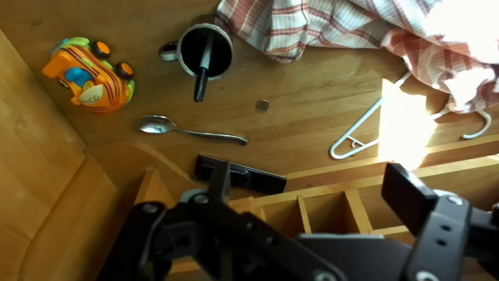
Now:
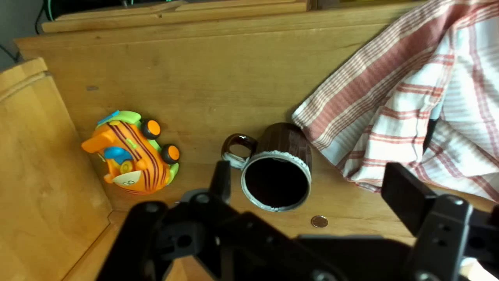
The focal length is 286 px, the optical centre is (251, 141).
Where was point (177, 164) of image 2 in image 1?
[132, 81]
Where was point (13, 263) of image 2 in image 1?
[11, 181]
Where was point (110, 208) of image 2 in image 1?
[83, 144]
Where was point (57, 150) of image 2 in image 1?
[19, 88]
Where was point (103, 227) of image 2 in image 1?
[81, 160]
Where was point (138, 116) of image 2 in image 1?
[87, 40]
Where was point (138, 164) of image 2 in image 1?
[98, 79]
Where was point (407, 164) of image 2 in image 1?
[308, 29]
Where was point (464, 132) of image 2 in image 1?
out of view
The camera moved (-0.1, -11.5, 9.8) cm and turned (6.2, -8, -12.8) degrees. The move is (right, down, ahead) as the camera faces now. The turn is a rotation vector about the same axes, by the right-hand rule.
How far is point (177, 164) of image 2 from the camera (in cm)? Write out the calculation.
Match in image 1: (132, 81)
Lens distortion: small
With the camera's turn undone = (132, 81) rotated by (-6.2, 8, 12.8) degrees = (190, 95)
Parallax in y = 95 − 164 = -69 px
Pixels from centre = 95 − 141 = -46 px
Depth = (focal length × move down − pixels from centre × move ahead) / parallax = (286 × (-11.5) − (-46) × 9.8) / (-69) = (-3289 − (-450.8)) / (-69) = -2838.2 / (-69) = 41.1 cm
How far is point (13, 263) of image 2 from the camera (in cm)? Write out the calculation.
Match in image 1: (11, 181)
Lens distortion: small
With the camera's turn undone = (11, 181) rotated by (-6.2, 8, 12.8) degrees = (64, 162)
Parallax in y = 162 − 263 = -101 px
Pixels from centre = 162 − 141 = 21 px
Depth = (focal length × move down − pixels from centre × move ahead) / parallax = (286 × (-11.5) − 21 × 9.8) / (-101) = (-3289 − 205.8) / (-101) = -3494.8 / (-101) = 34.6 cm
